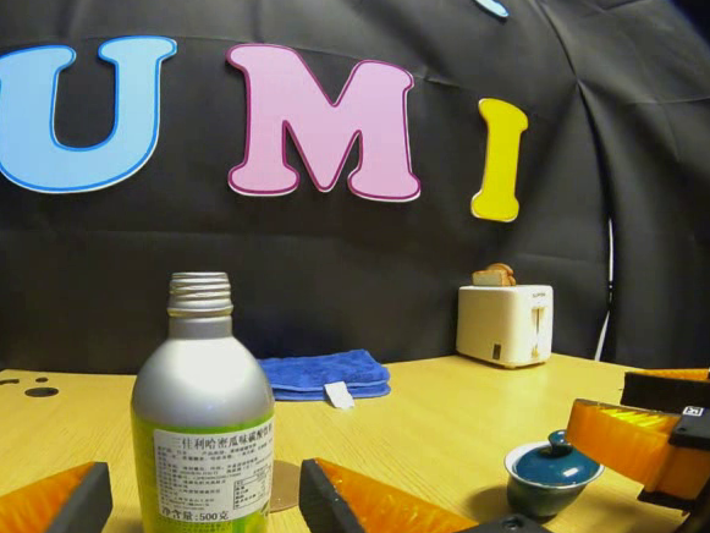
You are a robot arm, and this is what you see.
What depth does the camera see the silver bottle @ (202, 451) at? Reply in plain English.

Looking through the camera, the silver bottle @ (202, 451) is about 134 millimetres away.

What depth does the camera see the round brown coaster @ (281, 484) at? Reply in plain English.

Looking through the camera, the round brown coaster @ (281, 484) is about 297 millimetres away.

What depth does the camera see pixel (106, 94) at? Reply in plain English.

Looking through the camera, pixel (106, 94) is about 489 millimetres away.

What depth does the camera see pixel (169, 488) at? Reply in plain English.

Looking through the camera, pixel (169, 488) is about 132 millimetres away.

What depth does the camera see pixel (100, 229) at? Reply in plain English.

Looking through the camera, pixel (100, 229) is about 520 millimetres away.

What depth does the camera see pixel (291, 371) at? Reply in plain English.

Looking through the camera, pixel (291, 371) is about 613 millimetres away.

